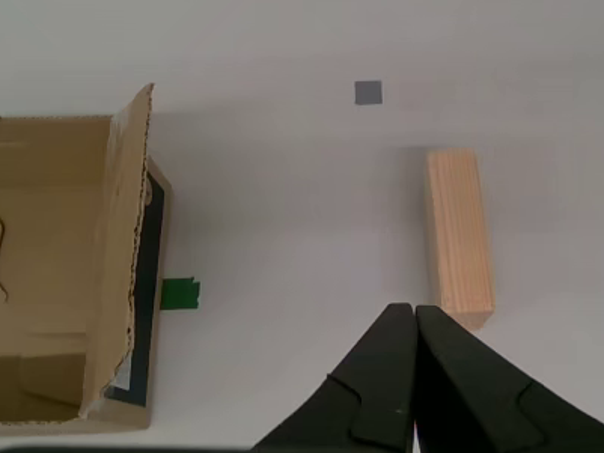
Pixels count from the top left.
Input: What depth does the camera see the spot at [0, 258] at (millimeters)? Write numbers in words.
Output: four hundred eighty-eight millimetres
Input: What depth does the camera see the spot at [356, 372] at (millimeters)? Write numbers in words.
Output: seventy-five millimetres
Input: What depth does the camera see the spot at [508, 106] at (millimeters)? Write numbers in words.
Output: five hundred four millimetres
Input: What depth does the camera see the spot at [143, 340] at (millimeters)? Write numbers in words.
Output: four hundred thirty-three millimetres
Input: What depth does the camera see the spot at [262, 27] at (millimeters)? Write numbers in words.
Output: five hundred sixty-three millimetres
Input: What depth does the camera see the spot at [547, 258] at (millimeters)? Write numbers in words.
Output: four hundred forty-eight millimetres
